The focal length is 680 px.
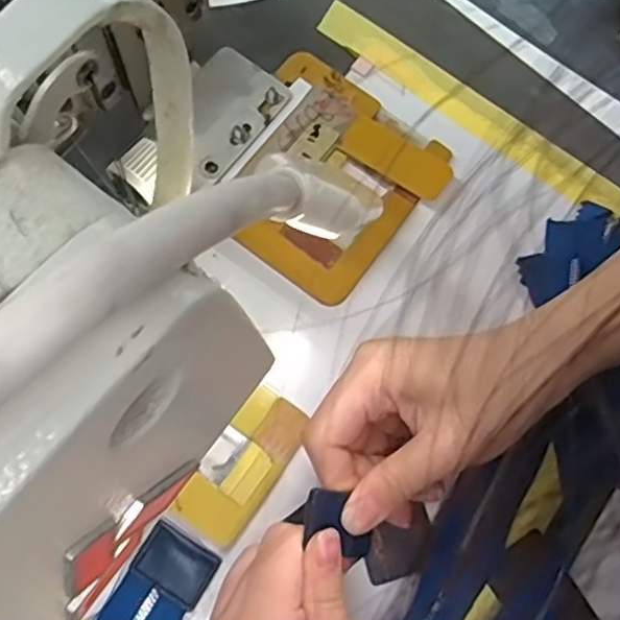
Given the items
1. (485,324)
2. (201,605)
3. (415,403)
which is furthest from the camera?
(485,324)

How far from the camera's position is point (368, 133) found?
36.7 centimetres

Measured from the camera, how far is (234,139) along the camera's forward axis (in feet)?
1.17

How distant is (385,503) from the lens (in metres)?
0.28

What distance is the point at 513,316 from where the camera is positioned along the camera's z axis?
35.9cm

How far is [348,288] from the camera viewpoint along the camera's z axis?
354 mm

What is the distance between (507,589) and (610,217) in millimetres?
199

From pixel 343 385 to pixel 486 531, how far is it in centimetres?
11.3

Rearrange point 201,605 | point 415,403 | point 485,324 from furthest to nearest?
point 485,324 → point 201,605 → point 415,403

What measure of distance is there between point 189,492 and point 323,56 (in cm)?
25.3

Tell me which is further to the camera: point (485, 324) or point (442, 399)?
point (485, 324)

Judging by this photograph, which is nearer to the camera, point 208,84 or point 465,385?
point 465,385

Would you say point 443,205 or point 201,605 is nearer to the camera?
point 201,605

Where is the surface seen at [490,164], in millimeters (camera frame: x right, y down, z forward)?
(101, -82, 378)

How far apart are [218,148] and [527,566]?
25.9 cm

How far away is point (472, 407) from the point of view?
0.967ft

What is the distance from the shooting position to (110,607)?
12.33 inches

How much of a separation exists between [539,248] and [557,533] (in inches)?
5.62

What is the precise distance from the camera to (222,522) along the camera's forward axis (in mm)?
325

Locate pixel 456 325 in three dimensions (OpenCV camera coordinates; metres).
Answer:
(0.077, 0.007, 0.360)

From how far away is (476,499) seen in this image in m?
0.34

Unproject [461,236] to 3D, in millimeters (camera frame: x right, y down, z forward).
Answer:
(82, -41, 369)

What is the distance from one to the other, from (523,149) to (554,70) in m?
0.06
